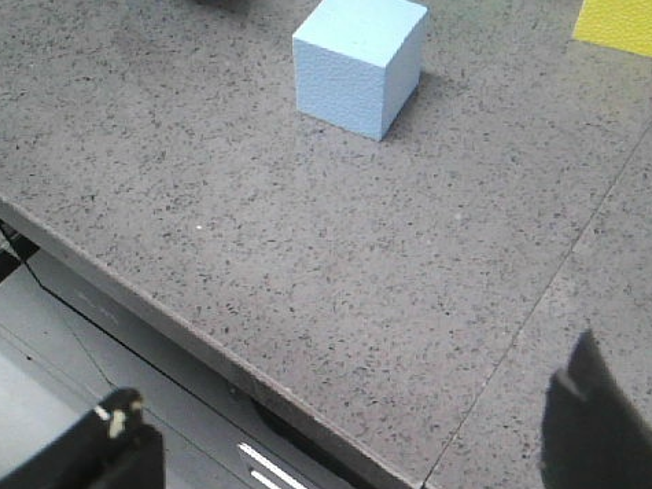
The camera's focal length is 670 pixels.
depth from camera for the spot at (356, 99)
Answer: 39.9 centimeters
So how far away from us is the spot at (14, 411) in this picture?
Answer: 117.0 centimeters
Q: distance between the spot at (14, 411) and the spot at (573, 265)?
Answer: 107.9 centimeters
What's the camera's distance to the spot at (133, 394)?
Answer: 11.0 centimeters
